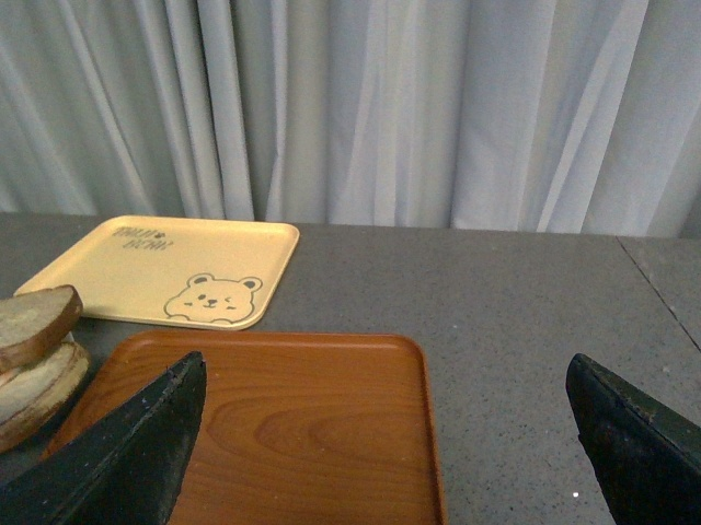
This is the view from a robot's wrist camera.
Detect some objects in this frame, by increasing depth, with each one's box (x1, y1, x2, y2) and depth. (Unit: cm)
sandwich: [0, 285, 90, 453]; 35.6 cm
brown wooden tray: [47, 330, 447, 525]; 36.4 cm
white curtain: [0, 0, 701, 236]; 51.7 cm

